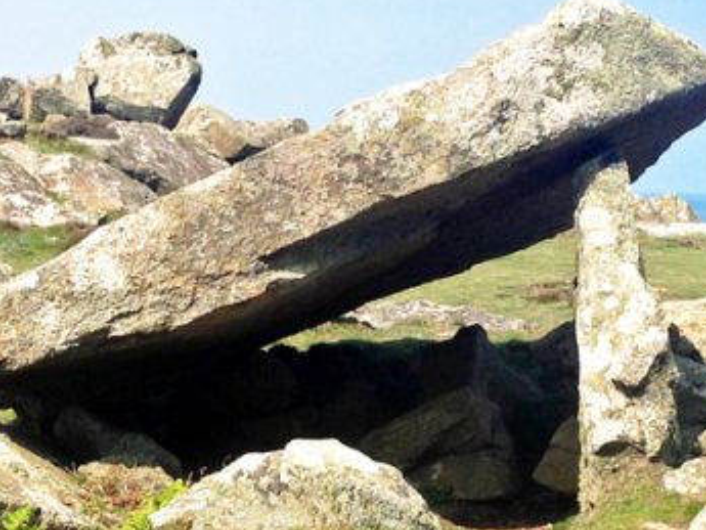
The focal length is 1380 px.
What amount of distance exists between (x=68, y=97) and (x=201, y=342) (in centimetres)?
4670

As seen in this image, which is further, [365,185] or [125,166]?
[125,166]

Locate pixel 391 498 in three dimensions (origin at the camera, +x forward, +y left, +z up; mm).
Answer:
(16152, -453, -2684)

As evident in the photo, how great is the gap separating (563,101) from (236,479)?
6.88 meters

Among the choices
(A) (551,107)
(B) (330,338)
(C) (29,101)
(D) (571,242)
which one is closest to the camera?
(A) (551,107)

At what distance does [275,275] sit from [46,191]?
120 ft

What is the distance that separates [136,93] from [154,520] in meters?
53.4

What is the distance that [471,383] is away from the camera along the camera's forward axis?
77.4 feet

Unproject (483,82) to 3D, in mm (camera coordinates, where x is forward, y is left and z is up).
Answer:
(18846, -1800, 2504)

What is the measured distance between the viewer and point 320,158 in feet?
63.0

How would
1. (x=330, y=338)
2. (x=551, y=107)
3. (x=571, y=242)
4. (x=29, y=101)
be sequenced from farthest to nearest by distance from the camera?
(x=29, y=101) > (x=571, y=242) > (x=330, y=338) > (x=551, y=107)

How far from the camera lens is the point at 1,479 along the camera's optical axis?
17.4m

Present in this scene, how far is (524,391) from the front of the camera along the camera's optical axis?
25032mm

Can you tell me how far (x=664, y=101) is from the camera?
20.0m

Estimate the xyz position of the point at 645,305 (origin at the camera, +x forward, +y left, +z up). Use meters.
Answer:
(19.33, -4.09, -0.56)

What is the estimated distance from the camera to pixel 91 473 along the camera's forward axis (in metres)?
19.7

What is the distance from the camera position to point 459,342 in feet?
82.8

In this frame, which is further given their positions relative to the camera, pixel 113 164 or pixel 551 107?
pixel 113 164

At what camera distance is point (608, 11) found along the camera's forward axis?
1940 centimetres

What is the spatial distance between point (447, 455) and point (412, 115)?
6141 mm

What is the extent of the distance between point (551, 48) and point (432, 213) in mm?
3216

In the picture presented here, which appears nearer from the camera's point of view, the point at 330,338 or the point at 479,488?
the point at 479,488

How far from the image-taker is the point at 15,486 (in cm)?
1736
